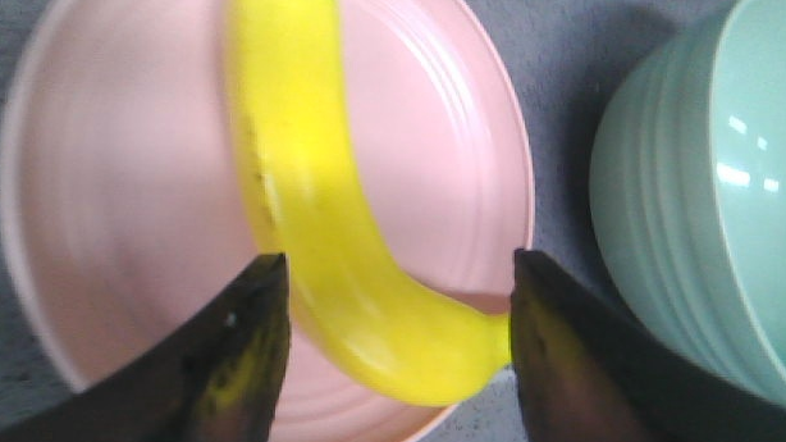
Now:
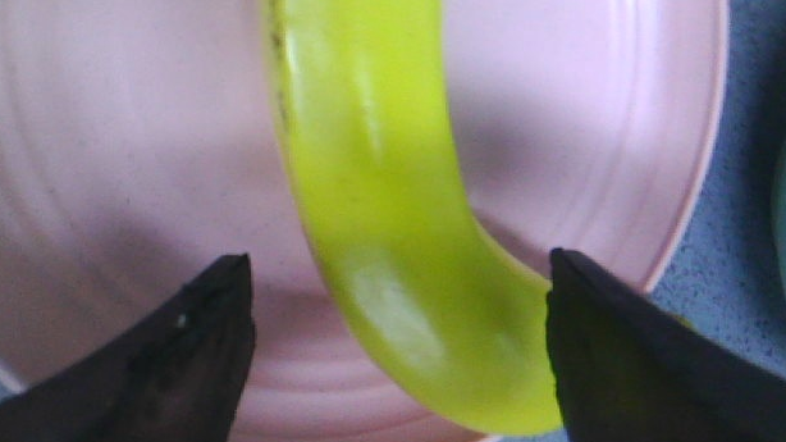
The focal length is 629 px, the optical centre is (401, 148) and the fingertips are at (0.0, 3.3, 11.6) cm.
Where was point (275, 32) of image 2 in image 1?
[257, 172]
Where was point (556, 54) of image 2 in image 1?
[424, 156]
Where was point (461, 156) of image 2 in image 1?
[382, 231]
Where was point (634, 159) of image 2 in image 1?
[488, 214]
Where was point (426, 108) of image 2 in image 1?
[354, 201]
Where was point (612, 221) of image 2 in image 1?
[485, 258]
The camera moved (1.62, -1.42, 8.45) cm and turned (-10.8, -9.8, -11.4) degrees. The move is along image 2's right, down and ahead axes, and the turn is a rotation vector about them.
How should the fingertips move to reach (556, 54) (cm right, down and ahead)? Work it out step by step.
In image 1: (424, 156)
Lens distortion: small, but the shift is too small to rely on once the turn is undone
Depth ≈ 17.8 cm
Right of the camera = (x - centre x) * depth / focal length = (556 - 401) * 17.8 / 629 = 4.4 cm
Down from the camera = (y - centre y) * depth / focal length = (54 - 148) * 17.8 / 629 = -2.7 cm
Offset = (right, down, depth) - fingertips = (4.4, -2.7, 17.8) - (0.0, 3.3, 11.6) = (4.4, -6.0, 6.2) cm
If I closed now, would that point be between the fingertips? no
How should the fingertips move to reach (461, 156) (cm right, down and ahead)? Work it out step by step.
In image 1: (382, 231)
Lens distortion: small
Without the rotation = (382, 231) rotated by (10.8, 9.8, 11.4) degrees = (485, 118)
Disparity in y = 118 - 156 = -38 px
Pixels from centre = 118 - 148 = -30 px
Depth = (focal length * move down - pixels from centre * move ahead) / disparity = (629 * (-1.42) - (-30) * 8.45) / (-38) = (-893.18 - (-253.5)) / (-38) = -639.68 / (-38) = 16.8 cm
Right of the camera = (x - centre x) * depth / focal length = (461 - 401) * 16.8 / 629 = 1.6 cm
Down from the camera = (y - centre y) * depth / focal length = (156 - 148) * 16.8 / 629 = 0.2 cm
Offset = (right, down, depth) - fingertips = (1.6, 0.2, 16.8) - (0.0, 3.3, 11.6) = (1.6, -3.1, 5.2) cm
If I closed now, would that point be between the fingertips? no
